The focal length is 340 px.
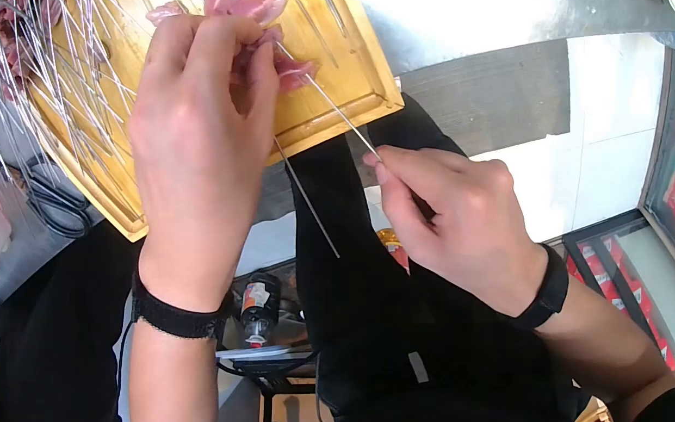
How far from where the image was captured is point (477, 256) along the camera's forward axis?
0.180 m

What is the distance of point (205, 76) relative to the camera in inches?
4.64

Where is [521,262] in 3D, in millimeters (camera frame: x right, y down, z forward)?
(117, 31, 188)

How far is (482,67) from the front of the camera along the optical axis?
0.922m

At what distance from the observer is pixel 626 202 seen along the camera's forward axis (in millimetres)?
1277

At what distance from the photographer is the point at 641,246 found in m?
1.228

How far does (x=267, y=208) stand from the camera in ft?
4.072

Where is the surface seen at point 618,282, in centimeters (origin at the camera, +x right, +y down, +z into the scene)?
(137.5, 32.6, 118.4)

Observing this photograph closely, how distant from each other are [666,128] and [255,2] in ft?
5.536

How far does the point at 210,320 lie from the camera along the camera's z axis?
17.7 centimetres

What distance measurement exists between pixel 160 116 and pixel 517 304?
0.236 meters

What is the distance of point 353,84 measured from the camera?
0.205 meters

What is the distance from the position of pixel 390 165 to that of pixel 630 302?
1.678 metres

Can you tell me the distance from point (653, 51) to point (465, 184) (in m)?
1.469

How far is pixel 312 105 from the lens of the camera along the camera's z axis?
0.697ft

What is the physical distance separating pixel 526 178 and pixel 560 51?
55.0 centimetres

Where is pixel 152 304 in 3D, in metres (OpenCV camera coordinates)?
(-0.106, 0.050, 0.162)
